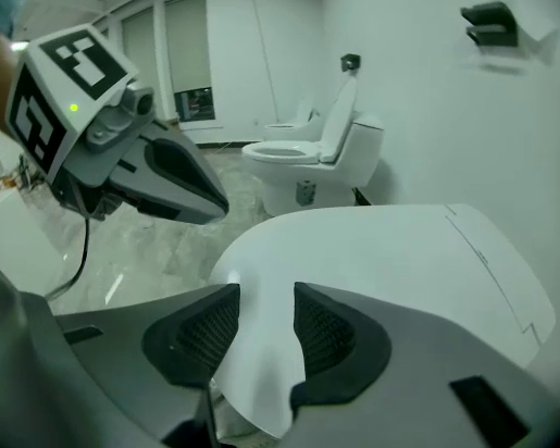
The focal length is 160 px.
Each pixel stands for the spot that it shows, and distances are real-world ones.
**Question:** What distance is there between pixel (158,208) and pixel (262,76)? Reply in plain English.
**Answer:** The vector from pixel (158,208) to pixel (262,76) has a length of 93.3 inches.

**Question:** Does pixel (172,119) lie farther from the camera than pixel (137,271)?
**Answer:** Yes.

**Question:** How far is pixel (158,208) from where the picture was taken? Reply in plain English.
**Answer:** The distance from the camera to pixel (158,208) comes out to 3.7 inches.

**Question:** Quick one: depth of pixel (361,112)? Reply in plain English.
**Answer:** The range from the camera to pixel (361,112) is 24.9 inches.

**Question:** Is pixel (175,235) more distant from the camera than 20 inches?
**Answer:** Yes.

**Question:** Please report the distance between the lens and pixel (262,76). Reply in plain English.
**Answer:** Pixel (262,76) lies at roughly 62.4 inches from the camera.

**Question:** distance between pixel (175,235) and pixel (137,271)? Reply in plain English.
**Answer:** In the real scene, pixel (175,235) and pixel (137,271) are separated by 11.3 inches, point to point.

